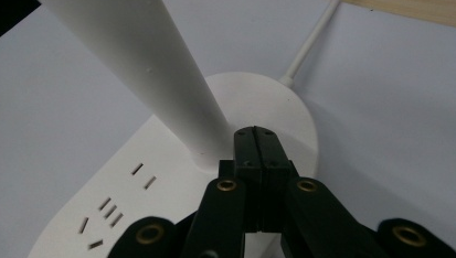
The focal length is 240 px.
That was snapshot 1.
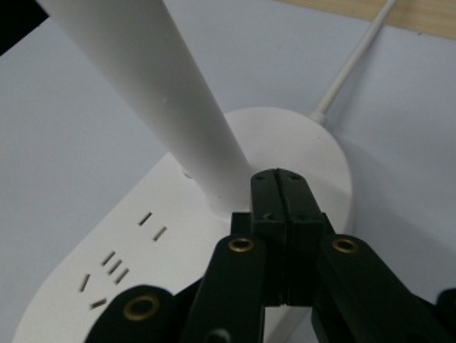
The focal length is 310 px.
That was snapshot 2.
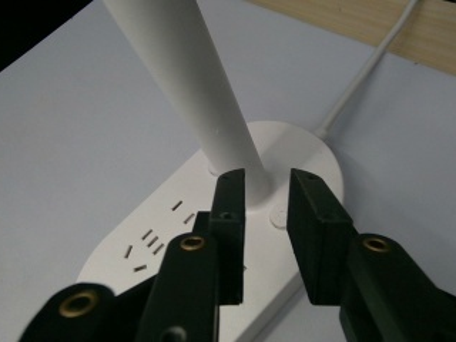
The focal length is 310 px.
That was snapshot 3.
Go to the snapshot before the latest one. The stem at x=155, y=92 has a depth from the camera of 7.8 centimetres.
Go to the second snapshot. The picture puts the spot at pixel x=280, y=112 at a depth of 15.4 centimetres.
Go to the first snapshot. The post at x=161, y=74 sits 6.6 centimetres from the camera.
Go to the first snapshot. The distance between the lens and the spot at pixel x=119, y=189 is 12.7 centimetres.
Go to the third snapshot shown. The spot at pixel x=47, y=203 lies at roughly 26.4 centimetres from the camera.
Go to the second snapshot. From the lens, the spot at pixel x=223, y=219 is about 13.2 centimetres away.
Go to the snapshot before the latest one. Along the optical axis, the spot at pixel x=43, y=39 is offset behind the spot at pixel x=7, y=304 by 17.6 centimetres.
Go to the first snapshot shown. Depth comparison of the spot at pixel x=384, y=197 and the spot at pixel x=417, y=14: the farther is the spot at pixel x=417, y=14.
